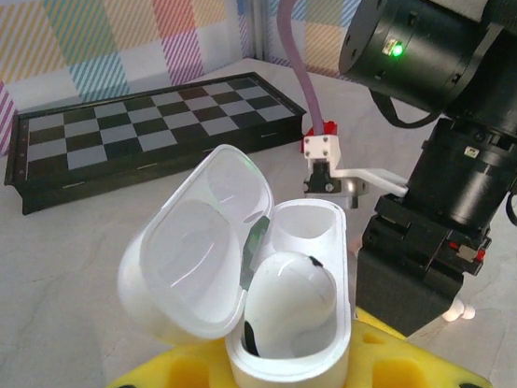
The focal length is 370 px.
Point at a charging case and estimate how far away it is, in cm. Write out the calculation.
Location: (181, 273)
Edge pixels: (162, 207), (347, 349)
Span in pixels = sqrt((347 - 162)**2 + (349 - 207)**2) = 233 px
Real span ~ 3.9 cm
Depth = focal length * real span / span in pixels = 370 * 3.9 / 233 = 6.2 cm
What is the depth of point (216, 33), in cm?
76.4
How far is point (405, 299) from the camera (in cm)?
21.3
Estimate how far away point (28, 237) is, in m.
0.371
